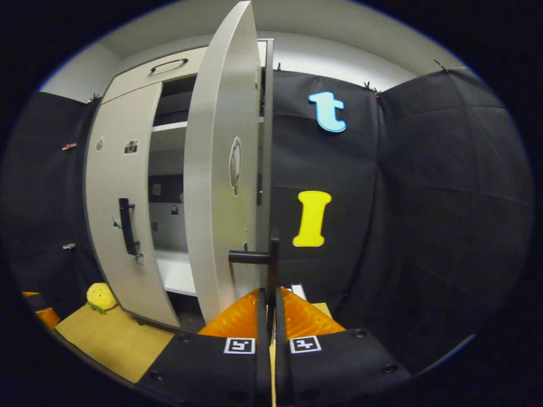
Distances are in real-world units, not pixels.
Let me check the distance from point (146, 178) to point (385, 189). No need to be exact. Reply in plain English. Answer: Roughly 0.99 m.
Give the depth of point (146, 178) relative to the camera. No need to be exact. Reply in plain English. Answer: Estimated at 0.34 m.
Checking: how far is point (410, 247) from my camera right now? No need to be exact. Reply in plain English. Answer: Its depth is about 0.66 m.
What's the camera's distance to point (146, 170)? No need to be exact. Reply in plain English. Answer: Depth: 0.34 m.
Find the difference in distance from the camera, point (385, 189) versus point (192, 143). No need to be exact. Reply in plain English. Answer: Approximately 0.71 m.
